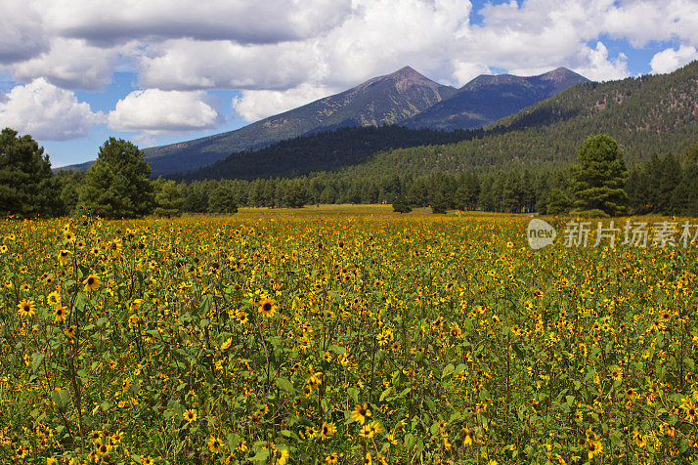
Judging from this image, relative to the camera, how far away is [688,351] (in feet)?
16.6

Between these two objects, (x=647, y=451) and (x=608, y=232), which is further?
(x=608, y=232)

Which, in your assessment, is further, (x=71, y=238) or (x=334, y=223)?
(x=334, y=223)

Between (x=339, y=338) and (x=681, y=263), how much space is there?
9.45 metres

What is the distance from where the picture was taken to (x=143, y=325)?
4959 millimetres

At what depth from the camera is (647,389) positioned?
4237mm

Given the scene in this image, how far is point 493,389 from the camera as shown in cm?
480

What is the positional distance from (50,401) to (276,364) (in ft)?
7.81

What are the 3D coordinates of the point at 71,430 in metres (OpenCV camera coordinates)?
(-2.53, 1.81, 4.02)

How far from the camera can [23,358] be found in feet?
16.8

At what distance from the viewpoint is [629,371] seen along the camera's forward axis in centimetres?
469

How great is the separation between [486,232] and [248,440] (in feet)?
50.1

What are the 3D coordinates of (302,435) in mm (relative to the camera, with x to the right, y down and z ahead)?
(-382, 1676, 3620)

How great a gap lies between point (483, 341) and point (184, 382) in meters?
3.35

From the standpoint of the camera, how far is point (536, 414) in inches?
164

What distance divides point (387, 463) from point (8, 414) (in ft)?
12.9

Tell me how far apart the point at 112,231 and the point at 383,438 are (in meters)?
8.23

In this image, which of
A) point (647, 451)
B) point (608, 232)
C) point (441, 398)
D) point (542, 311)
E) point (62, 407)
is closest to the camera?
point (62, 407)

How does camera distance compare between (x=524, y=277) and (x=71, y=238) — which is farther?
(x=524, y=277)

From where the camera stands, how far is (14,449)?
3.78 m

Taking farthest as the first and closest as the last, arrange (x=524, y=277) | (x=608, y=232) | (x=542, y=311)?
1. (x=608, y=232)
2. (x=524, y=277)
3. (x=542, y=311)

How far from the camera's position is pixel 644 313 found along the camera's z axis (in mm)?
6401

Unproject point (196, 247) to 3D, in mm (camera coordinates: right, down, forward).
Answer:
(-3278, 330, 9444)
